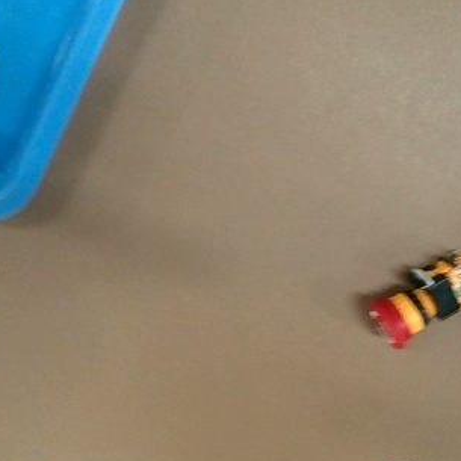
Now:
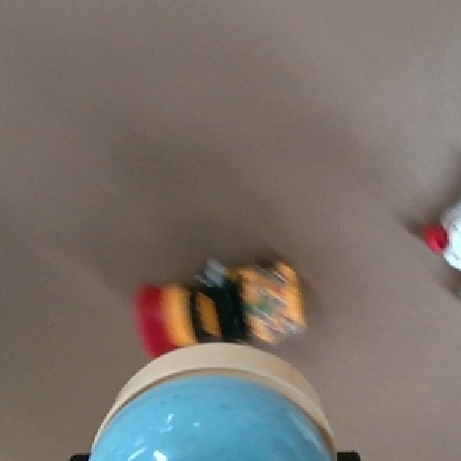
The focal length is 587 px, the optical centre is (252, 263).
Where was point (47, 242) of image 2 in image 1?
[275, 298]
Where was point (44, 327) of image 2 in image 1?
[285, 359]
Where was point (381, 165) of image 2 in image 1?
out of view
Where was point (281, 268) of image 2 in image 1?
out of view
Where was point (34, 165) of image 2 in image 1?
[252, 246]
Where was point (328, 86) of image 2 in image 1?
[459, 128]
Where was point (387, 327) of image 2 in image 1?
out of view
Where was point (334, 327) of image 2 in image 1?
out of view
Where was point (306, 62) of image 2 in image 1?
[440, 116]
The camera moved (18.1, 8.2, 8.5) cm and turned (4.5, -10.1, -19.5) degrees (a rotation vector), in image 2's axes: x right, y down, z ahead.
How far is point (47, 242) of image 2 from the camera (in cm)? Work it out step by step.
Match in image 1: (275, 298)
Lens distortion: small
Without the rotation = (275, 298) rotated by (-4.5, 10.1, 19.5) degrees = (358, 369)
Shift in x = 358 - 47 = 311 px
Pixels from centre = 358 - 252 = 106 px
Depth = (focal length · move right - pixels from centre · move ahead) / shift = (587 · 18.1 - 106 · 8.5) / 311 = (10624.7 - 901) / 311 = 9723.7 / 311 = 31.3 cm
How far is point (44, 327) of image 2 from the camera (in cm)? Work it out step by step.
Match in image 1: (285, 359)
Lens distortion: small
Without the rotation = (285, 359) rotated by (-4.5, 10.1, 19.5) degrees = (347, 432)
Shift in x = 347 - 44 = 303 px
Pixels from centre = 347 - 252 = 95 px
Depth = (focal length · move right - pixels from centre · move ahead) / shift = (587 · 18.1 - 95 · 8.5) / 303 = (10624.7 - 807.5) / 303 = 9817.2 / 303 = 32.4 cm
